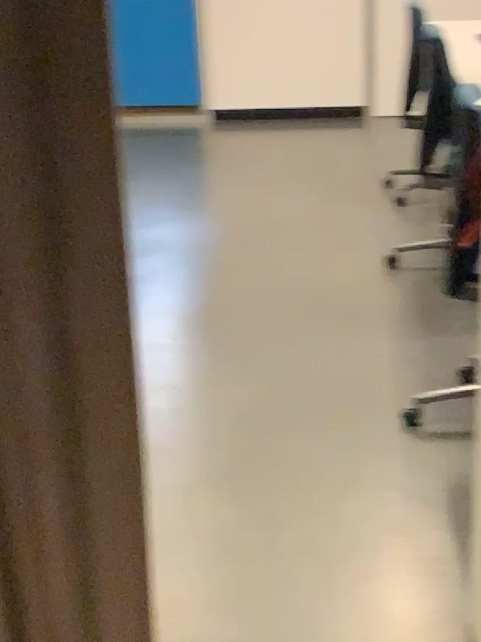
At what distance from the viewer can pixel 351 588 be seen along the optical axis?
107 inches

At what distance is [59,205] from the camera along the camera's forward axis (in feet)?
4.85

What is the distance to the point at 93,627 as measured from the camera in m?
1.68

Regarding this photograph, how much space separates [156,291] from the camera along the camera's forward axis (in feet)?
16.0

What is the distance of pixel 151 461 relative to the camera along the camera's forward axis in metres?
3.38

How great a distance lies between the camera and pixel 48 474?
1594mm

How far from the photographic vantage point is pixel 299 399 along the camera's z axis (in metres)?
3.77
